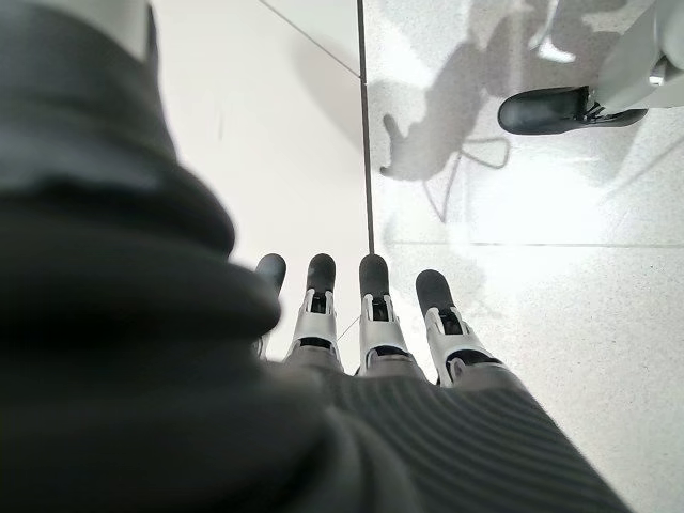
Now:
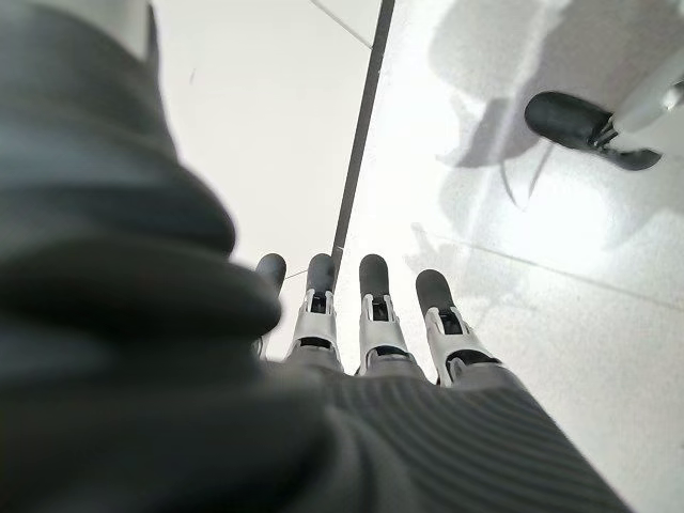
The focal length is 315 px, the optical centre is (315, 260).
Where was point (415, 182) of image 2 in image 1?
[422, 201]
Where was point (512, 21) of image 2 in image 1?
[471, 32]
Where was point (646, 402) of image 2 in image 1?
out of view
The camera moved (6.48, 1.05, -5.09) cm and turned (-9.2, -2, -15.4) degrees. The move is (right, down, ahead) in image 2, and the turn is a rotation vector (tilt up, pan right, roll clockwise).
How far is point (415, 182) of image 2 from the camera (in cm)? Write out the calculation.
Match in image 1: (422, 201)
Lens distortion: small
With the camera's turn undone = (422, 201) rotated by (9.2, 2, 15.4) degrees = (458, 180)
Parallax in x = 458 − 415 = 43 px
Pixels from centre = 458 − 315 = 143 px
Depth = (focal length × move right − pixels from centre × move ahead) ÷ parallax = (315 × 6.48 − 143 × (-5.09)) ÷ 43 = (2041.2 − (-727.87)) ÷ 43 = 2769.07 ÷ 43 = 64.4 cm
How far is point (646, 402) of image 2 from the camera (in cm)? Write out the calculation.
Match in image 1: out of view, so can't triangulate
Depth by eye ≈ 51.5 cm
